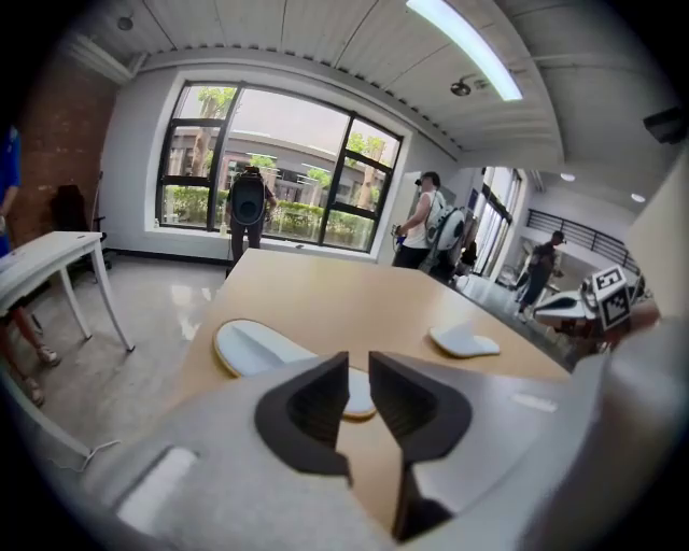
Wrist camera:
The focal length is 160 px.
Query: Would you say the surface at <328, 194> or the surface at <433, 234> is farther from the camera?
Result: The surface at <328, 194>.
Query: Please tell me the depth of the surface at <369, 136> as seen from the camera. No need to be exact.
Result: 2.0 m.
Query: In this photo, does the surface at <341, 240> lie less than 5 m from the point the shot was taken from? Yes or no?
Result: Yes.
Query: Under 1 m from the camera, the surface at <315, 234>? Yes or no?
Result: No.
Query: What's the 3D distance the surface at <369, 136> to the surface at <446, 145>? No need to be exact.
Result: 1.3 m.
Query: Is the surface at <318, 125> more distant from the camera than 1 m? Yes or no?
Result: Yes.
